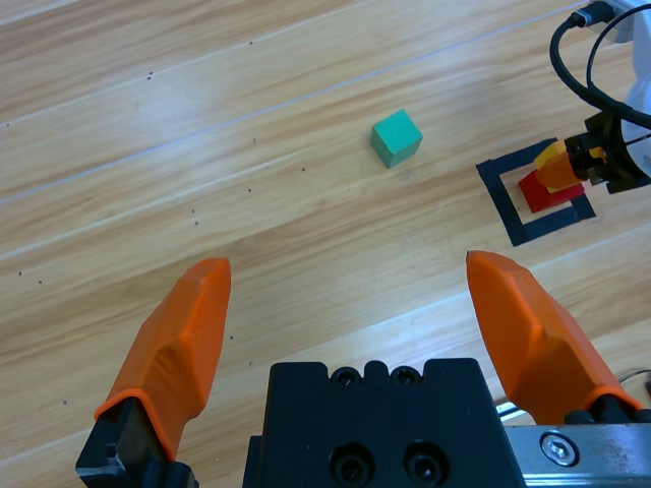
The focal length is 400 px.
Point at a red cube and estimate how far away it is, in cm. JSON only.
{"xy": [544, 194], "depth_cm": 41.3}
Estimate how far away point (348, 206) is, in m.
0.456
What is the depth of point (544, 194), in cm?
41.3
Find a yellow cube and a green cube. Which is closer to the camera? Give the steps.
Yellow cube: at (546, 155), depth ≈ 37.3 cm
Green cube: at (396, 138), depth ≈ 42.7 cm
Depths: 37.3 < 42.7
Closer: yellow cube
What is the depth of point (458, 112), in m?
0.474
